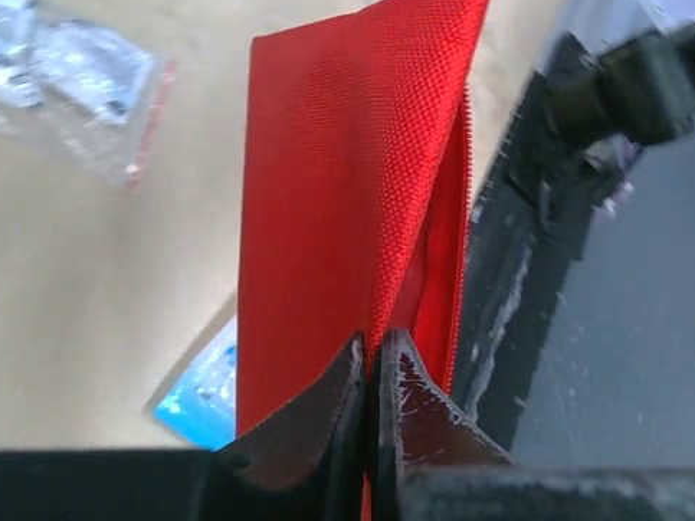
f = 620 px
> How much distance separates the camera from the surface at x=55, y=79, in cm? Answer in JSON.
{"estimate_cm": 33.3}
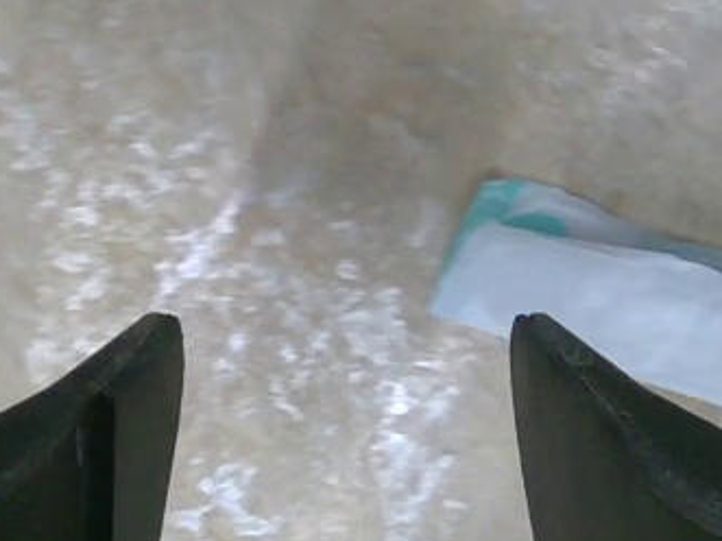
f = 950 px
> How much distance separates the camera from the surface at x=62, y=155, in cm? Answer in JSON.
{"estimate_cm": 17.1}
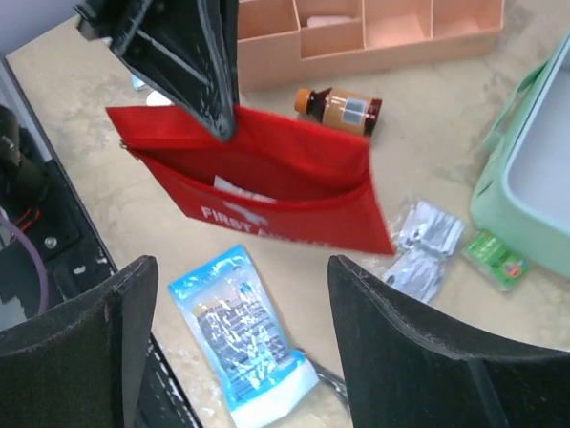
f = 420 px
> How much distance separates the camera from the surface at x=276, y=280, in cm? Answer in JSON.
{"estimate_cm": 45.2}
